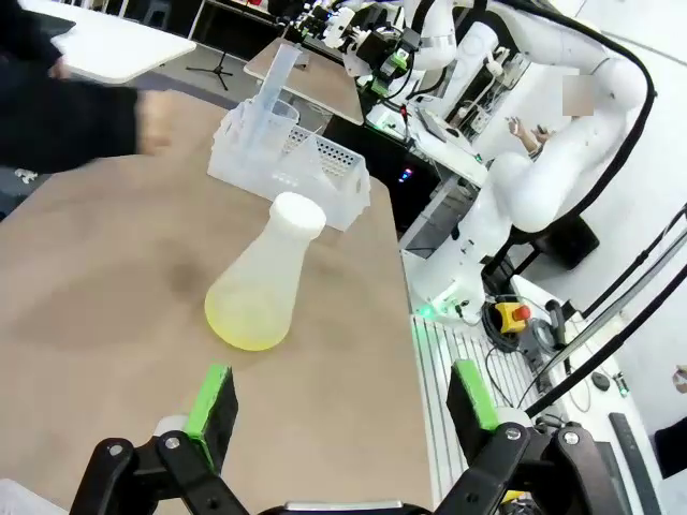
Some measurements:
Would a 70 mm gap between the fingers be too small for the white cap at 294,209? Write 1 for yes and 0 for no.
0
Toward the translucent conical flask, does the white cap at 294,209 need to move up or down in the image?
down
